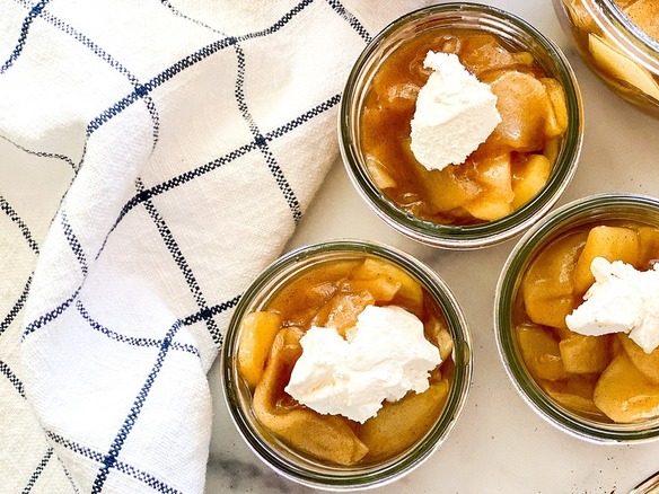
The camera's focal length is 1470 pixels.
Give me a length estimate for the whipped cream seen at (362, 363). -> 54 mm
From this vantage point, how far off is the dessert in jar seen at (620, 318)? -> 510 mm
